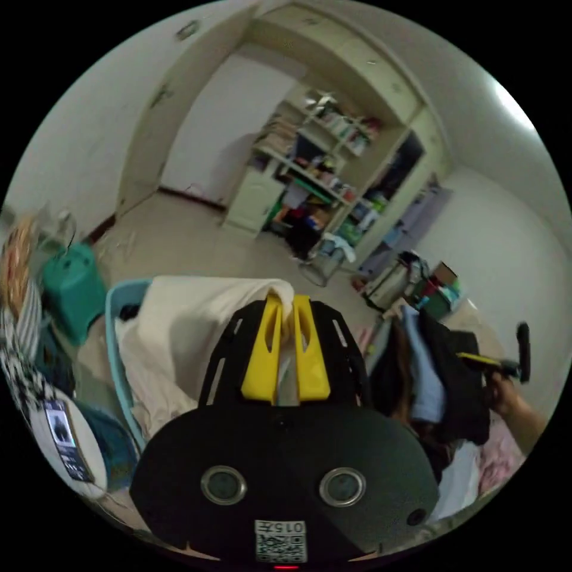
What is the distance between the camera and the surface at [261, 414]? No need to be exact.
around 5 centimeters
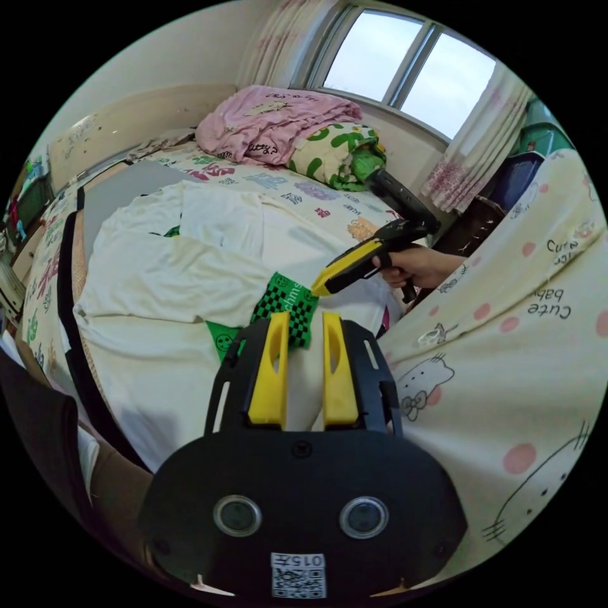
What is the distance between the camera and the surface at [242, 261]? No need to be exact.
around 36 centimeters
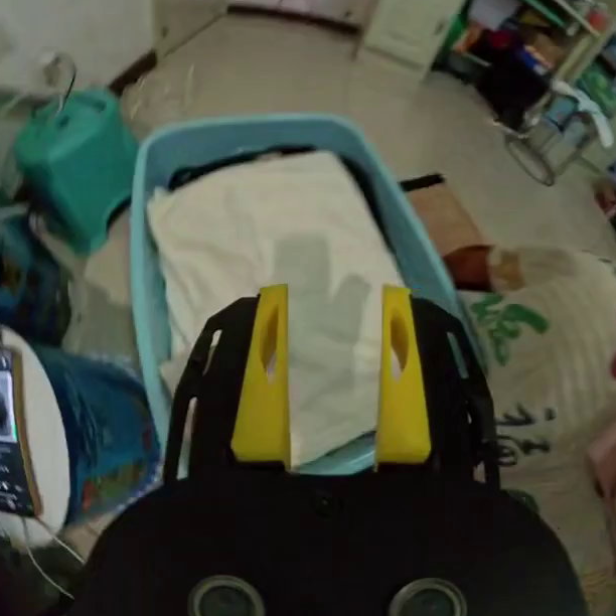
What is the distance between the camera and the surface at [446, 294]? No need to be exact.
around 32 centimeters
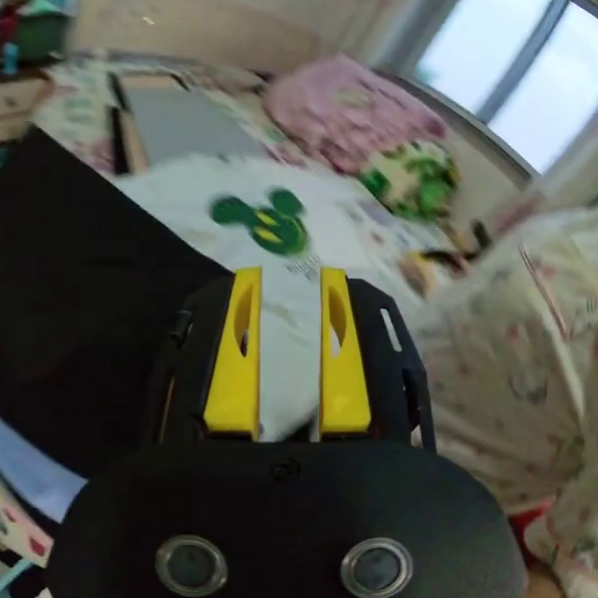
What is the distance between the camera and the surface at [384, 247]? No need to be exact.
around 95 centimeters
